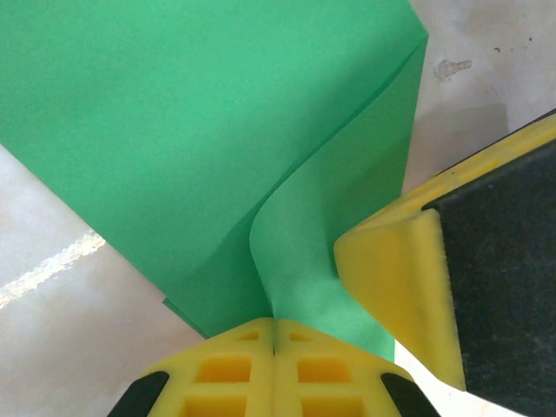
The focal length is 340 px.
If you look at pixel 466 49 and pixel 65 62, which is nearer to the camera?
pixel 65 62

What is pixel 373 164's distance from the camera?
0.10m

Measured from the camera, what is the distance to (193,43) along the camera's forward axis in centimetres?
8.1

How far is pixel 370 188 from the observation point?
0.322 ft

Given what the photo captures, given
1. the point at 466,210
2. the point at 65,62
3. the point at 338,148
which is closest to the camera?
the point at 466,210

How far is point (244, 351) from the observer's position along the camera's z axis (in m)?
0.07

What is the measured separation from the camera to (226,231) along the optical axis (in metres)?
0.09

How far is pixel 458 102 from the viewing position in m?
0.10

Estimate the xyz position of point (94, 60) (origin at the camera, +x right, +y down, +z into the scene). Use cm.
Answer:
(-4.0, -3.4, 7.5)

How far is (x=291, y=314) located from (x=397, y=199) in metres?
0.04

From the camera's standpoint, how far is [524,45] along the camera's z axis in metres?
0.11

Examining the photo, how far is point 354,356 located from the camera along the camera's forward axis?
7.0 cm

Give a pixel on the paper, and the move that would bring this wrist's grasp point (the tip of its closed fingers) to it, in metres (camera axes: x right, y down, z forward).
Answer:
(201, 130), offset (-0.018, -0.054, -0.010)

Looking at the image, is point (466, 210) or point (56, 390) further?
point (56, 390)

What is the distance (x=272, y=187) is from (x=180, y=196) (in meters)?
0.02

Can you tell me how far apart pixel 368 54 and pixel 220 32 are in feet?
0.14

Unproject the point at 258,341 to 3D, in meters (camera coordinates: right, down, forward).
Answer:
(-0.003, 0.029, 0.076)

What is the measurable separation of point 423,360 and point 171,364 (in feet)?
0.16
